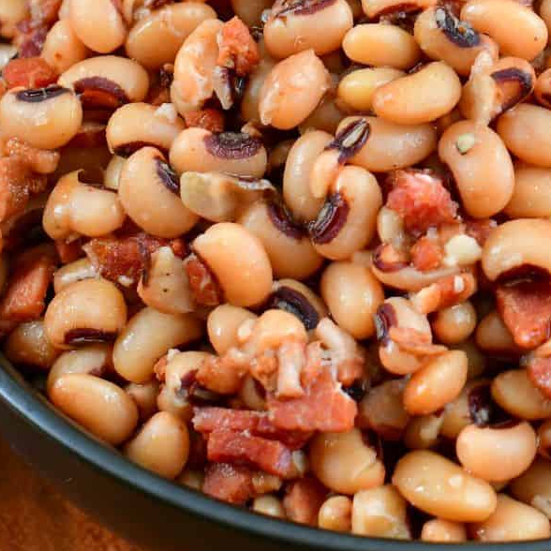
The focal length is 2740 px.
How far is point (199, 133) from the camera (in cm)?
34.5
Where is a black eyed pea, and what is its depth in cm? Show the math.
Pixel: (443, 487)
Edge pixels: (394, 468), (494, 510)
Size in the image = sqrt((494 - 394)^2 + (510 - 468)^2) = 108 px
Physical size: about 1.3 cm
Depth = focal length * physical size / size in the image = 2740 * 1.3 / 108 = 33.0 cm
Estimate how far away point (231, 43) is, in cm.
35.1
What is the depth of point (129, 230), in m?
0.350
